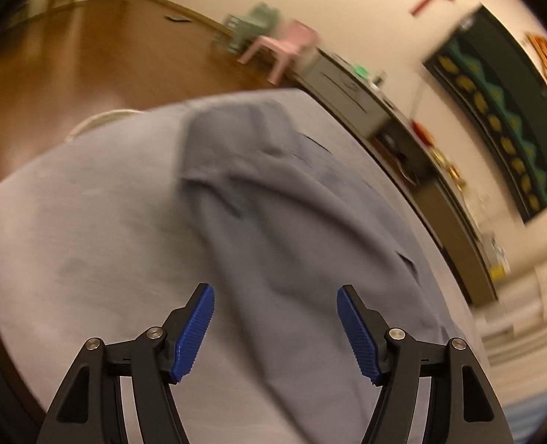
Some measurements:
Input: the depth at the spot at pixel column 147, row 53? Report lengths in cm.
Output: I'd estimate 117.1 cm.
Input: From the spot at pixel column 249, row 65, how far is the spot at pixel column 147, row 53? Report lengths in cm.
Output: Around 87.4 cm.
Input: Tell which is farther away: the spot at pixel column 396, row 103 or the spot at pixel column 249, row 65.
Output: That would be the spot at pixel column 249, row 65.
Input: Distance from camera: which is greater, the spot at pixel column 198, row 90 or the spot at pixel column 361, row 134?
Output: The spot at pixel column 361, row 134, it's more distant.
